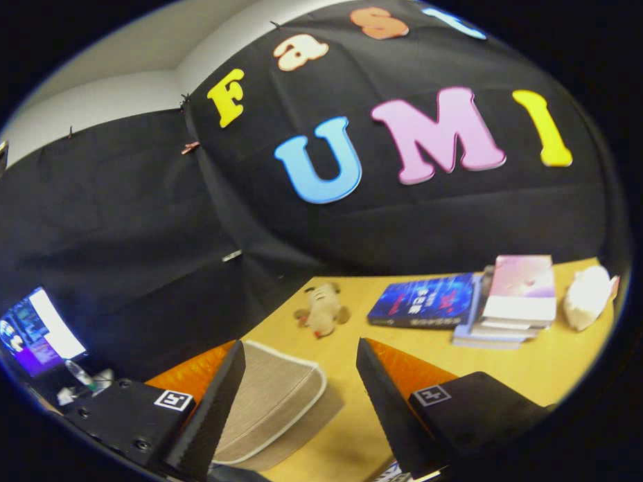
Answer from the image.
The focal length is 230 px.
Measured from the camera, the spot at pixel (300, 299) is 82.4 centimeters away.
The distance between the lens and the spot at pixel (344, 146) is 72.4 centimeters.
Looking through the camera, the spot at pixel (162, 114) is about 97.8 centimeters away.
